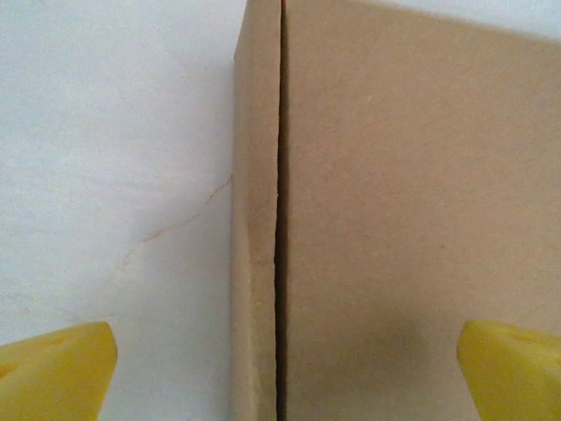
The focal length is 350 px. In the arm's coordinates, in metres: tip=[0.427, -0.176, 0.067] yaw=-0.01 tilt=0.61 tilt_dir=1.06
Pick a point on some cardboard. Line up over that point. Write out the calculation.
Cardboard: pixel (419, 123)
Spot straight below the gripper: (286, 337)
Gap right in the picture ≈ 0.044 m
Gap up in the picture ≈ 0.062 m
Picture right, in the arm's axes = (cos(yaw), sin(yaw)) = (cos(-0.01), sin(-0.01)) = (1.000, -0.010)
Picture up, in the arm's axes = (-sin(yaw), cos(yaw)) = (0.010, 1.000)
Move = gap right * picture right + gap up * picture up = 0.044 * (1.000, -0.010) + 0.062 * (0.010, 1.000) = (0.045, 0.062) m
New position = tip + move = (0.427, -0.176) + (0.045, 0.062) = (0.472, -0.114) m
Distance to move = sqrt(0.045^2 + 0.062^2) = 0.077 m
Lined up before moving (within 0.02 m)? 0.077 >= 0.02, so no
